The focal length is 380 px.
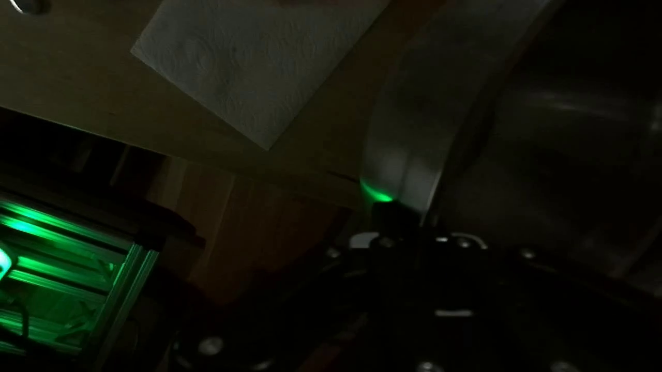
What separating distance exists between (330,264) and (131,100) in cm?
39.4

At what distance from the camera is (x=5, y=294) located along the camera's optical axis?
479mm

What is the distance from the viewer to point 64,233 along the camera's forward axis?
49.2 centimetres

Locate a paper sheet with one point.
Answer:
(232,73)

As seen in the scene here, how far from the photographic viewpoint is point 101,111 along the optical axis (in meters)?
0.415

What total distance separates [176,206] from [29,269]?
0.948 meters

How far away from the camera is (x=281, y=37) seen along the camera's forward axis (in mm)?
420

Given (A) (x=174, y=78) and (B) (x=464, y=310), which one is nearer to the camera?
(B) (x=464, y=310)

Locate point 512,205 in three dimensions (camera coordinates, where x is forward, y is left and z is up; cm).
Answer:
(25.3, -11.8, -1.2)

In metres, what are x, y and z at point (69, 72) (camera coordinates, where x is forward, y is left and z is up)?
(0.395, 0.276, 0.121)

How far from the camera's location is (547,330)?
0.079m

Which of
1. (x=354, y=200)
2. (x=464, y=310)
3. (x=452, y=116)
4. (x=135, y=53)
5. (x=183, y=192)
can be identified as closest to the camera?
(x=464, y=310)

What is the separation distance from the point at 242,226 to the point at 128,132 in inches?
44.08

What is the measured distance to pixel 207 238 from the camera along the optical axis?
4.943ft

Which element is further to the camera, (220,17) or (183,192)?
(183,192)

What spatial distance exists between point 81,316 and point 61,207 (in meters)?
0.169

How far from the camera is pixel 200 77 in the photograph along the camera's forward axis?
42.0 centimetres

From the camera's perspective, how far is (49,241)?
0.492 metres
